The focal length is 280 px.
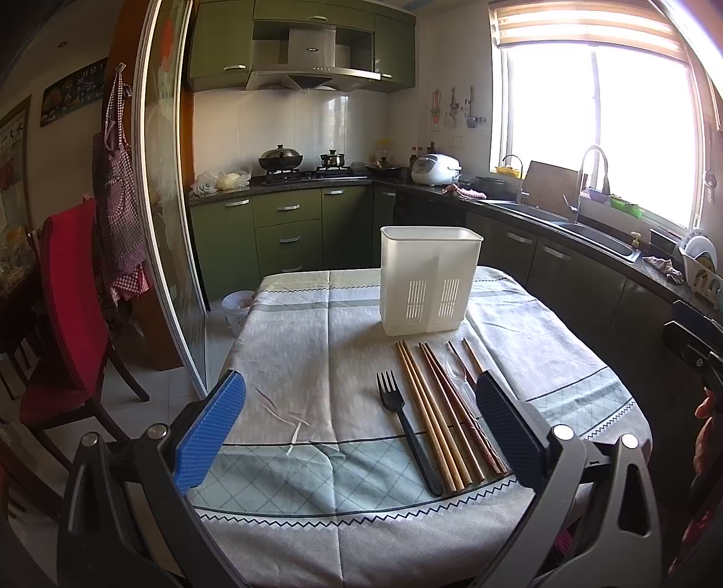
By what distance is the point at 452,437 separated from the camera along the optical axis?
0.861ft

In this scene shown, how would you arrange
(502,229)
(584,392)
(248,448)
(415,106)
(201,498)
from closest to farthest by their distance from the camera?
(201,498)
(248,448)
(584,392)
(502,229)
(415,106)

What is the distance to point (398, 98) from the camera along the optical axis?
2058mm

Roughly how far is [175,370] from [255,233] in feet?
3.241

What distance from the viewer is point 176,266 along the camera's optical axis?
105.2 cm

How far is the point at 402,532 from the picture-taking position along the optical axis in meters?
0.174

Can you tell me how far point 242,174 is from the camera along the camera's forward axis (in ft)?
5.634

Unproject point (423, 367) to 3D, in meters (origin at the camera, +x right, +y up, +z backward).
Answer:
(0.089, -0.097, -0.368)

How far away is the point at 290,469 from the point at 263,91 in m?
2.404

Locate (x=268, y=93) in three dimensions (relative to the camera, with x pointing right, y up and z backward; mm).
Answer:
(-720, 1611, -1702)

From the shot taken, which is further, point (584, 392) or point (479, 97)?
point (479, 97)

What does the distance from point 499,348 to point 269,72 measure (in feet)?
6.410

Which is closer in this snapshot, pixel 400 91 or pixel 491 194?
pixel 491 194

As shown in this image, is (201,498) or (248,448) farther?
(248,448)

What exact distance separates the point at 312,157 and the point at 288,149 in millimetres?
411

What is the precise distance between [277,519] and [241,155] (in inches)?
89.87

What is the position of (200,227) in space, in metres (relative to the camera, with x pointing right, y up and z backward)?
(-0.983, 0.425, -1.495)

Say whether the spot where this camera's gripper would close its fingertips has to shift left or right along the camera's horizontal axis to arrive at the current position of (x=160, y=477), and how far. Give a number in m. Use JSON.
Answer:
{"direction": "left", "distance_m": 0.051}

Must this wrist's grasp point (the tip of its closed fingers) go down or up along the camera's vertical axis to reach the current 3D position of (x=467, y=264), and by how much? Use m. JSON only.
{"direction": "up", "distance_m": 0.081}

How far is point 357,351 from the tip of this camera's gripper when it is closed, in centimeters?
27.1

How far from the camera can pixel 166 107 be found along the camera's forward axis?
0.820 metres

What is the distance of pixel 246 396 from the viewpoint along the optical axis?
313 millimetres

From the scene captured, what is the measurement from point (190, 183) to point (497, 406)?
2133mm

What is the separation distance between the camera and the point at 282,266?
1891mm

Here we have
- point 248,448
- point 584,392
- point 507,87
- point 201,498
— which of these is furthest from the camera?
point 507,87

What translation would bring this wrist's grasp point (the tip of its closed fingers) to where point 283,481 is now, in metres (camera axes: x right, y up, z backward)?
(-0.072, -0.143, -0.086)

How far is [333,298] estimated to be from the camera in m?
0.534
